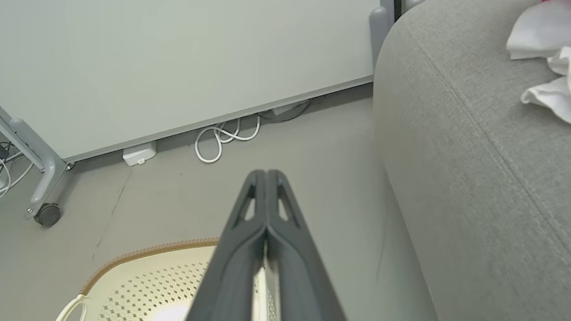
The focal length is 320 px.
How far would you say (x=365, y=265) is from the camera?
0.54 metres

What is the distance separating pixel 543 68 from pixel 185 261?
19.17 inches

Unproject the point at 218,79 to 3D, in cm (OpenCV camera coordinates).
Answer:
(-16.7, -19.6, 76.6)

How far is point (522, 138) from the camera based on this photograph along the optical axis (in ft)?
0.74

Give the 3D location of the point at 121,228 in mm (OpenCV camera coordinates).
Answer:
(-402, 166, 745)

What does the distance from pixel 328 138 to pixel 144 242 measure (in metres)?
0.50

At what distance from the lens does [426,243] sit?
1.121 ft

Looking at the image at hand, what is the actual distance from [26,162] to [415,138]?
4.339 ft

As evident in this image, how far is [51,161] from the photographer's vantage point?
0.87m

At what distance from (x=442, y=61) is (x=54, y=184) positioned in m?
0.98

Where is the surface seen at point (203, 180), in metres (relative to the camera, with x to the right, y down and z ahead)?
(-0.210, 0.051, 0.792)

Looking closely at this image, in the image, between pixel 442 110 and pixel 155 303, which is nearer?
pixel 442 110

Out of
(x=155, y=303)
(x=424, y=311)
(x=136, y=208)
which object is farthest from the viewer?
(x=136, y=208)

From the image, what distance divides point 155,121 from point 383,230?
62.7 centimetres

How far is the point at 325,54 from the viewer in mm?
747

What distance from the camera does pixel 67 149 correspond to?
2.864 feet

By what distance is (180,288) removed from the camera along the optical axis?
53.0cm

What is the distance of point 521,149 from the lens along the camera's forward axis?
223mm

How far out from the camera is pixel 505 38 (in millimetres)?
295

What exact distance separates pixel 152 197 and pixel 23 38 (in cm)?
45.7

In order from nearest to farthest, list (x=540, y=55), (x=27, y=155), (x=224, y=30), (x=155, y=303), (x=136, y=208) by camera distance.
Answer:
(x=540, y=55) < (x=155, y=303) < (x=224, y=30) < (x=136, y=208) < (x=27, y=155)

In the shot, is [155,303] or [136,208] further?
[136,208]
